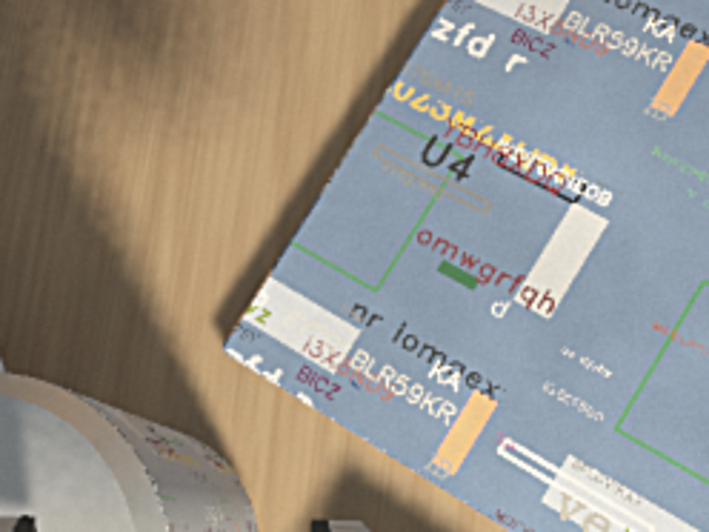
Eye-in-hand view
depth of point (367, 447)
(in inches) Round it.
10
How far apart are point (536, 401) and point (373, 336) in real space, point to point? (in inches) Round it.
2
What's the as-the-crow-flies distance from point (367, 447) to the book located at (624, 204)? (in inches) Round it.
4
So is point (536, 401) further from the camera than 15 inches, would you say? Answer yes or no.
No
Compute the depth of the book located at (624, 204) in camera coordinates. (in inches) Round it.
10
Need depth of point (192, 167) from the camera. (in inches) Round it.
11
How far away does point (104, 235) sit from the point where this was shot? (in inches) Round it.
11
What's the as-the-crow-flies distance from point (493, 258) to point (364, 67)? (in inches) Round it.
3
